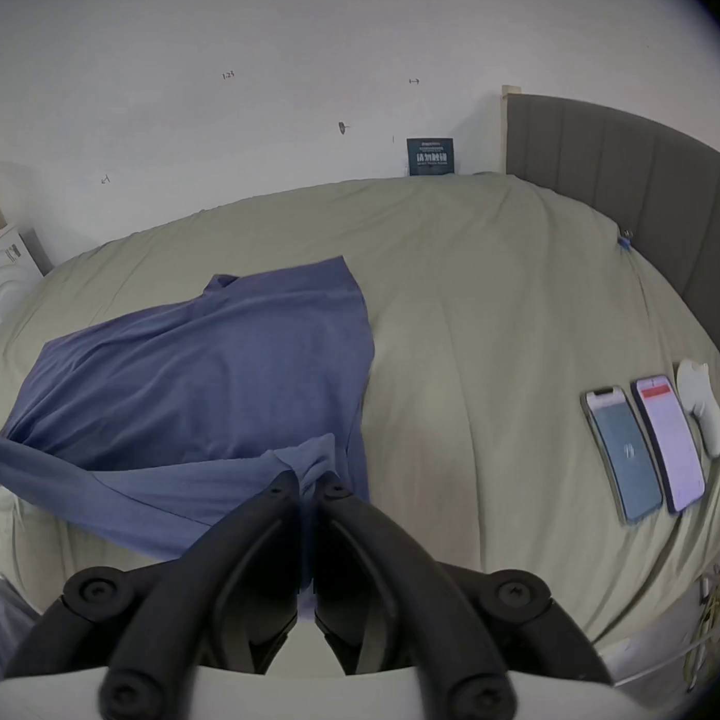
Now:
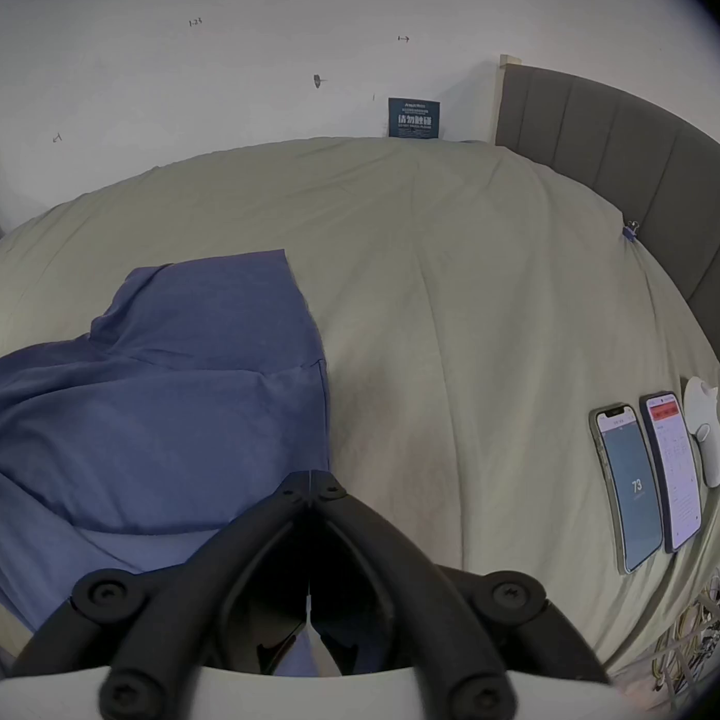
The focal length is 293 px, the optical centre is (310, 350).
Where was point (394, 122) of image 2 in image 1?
[414, 161]
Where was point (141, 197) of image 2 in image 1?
[194, 239]
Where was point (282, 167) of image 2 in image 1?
[318, 212]
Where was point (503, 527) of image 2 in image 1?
[509, 484]
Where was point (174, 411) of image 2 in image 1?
[254, 407]
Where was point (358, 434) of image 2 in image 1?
[394, 417]
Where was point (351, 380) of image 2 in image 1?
[388, 381]
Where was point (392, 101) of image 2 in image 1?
[410, 141]
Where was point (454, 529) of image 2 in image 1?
[469, 484]
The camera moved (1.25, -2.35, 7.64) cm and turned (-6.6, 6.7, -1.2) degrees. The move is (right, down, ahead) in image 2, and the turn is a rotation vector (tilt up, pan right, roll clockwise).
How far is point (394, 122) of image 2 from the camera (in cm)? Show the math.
Same point in image 1: (414, 161)
Lens distortion: too large to triangulate
Depth by eye ~ 74.1 cm
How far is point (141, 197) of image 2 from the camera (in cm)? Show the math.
Same point in image 1: (194, 239)
Lens distortion: too large to triangulate
Depth by eye ~ 53.5 cm
